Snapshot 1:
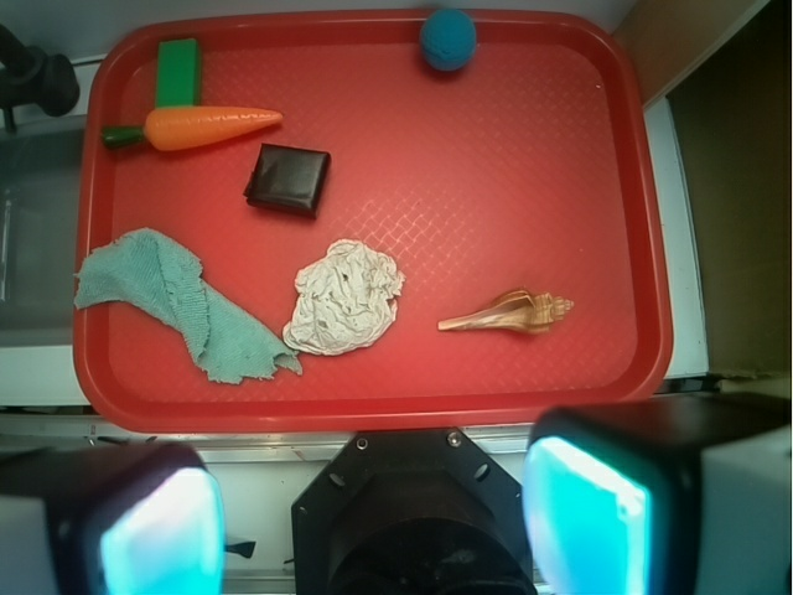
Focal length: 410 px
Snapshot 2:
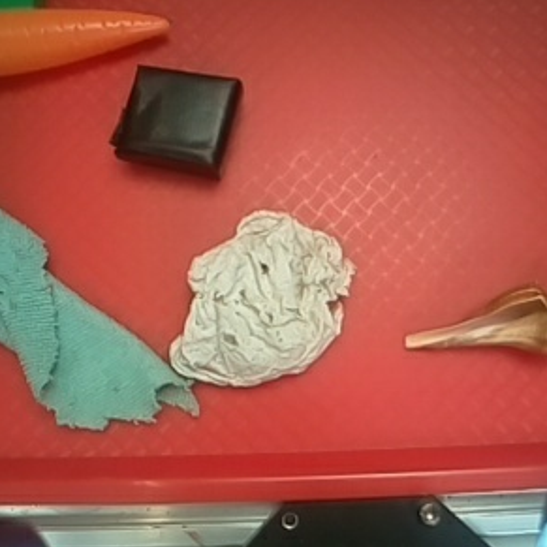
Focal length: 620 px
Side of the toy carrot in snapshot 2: left.
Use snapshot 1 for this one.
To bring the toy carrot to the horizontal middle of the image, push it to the right.
